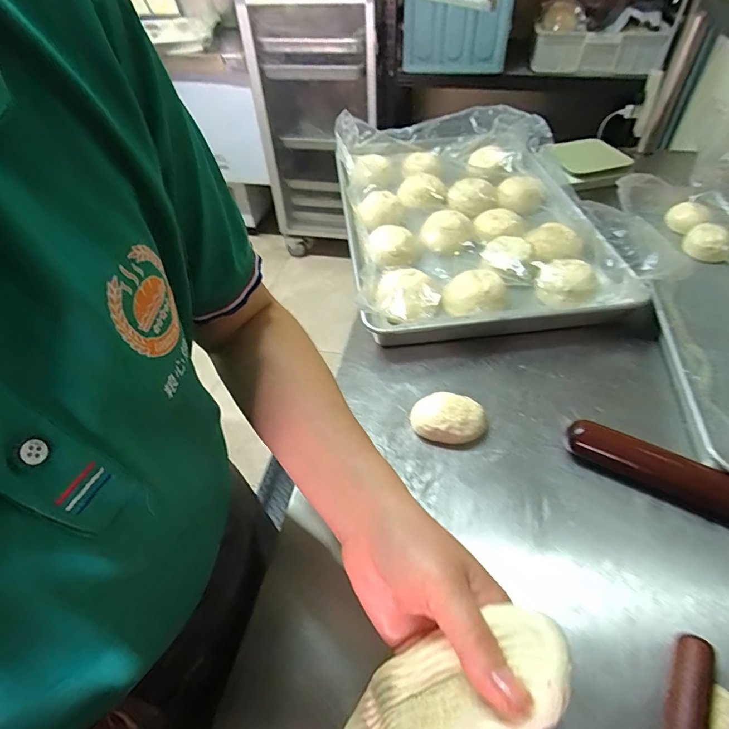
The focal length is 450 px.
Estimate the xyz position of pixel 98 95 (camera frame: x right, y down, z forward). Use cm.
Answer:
(-11.3, -11.5, 19.0)

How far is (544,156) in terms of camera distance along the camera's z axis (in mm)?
913

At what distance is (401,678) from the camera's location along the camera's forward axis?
0.233 metres

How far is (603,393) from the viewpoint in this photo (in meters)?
0.557

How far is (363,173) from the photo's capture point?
898mm

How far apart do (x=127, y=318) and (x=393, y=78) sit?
1.979 metres

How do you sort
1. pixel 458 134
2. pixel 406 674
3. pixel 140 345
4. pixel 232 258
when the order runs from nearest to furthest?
pixel 140 345
pixel 406 674
pixel 232 258
pixel 458 134

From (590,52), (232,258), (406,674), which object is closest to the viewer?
(406,674)

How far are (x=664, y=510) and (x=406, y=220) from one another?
574mm

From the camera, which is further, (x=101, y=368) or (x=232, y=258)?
(x=232, y=258)

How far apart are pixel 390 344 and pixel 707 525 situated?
40.4cm

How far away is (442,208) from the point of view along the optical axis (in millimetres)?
822

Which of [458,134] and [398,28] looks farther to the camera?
[398,28]

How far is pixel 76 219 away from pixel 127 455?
0.105 meters

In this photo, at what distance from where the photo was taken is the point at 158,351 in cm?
22.0

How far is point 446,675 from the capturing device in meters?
0.217

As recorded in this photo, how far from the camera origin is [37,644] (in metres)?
0.186

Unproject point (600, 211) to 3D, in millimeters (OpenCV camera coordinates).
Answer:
(390, -253, 736)

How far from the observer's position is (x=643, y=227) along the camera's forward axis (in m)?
0.644

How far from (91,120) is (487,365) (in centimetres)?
50.9

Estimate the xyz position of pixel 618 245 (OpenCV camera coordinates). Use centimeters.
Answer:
(38.0, -17.8, 66.8)

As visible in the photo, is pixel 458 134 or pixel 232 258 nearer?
pixel 232 258

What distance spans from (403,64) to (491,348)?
159.7cm
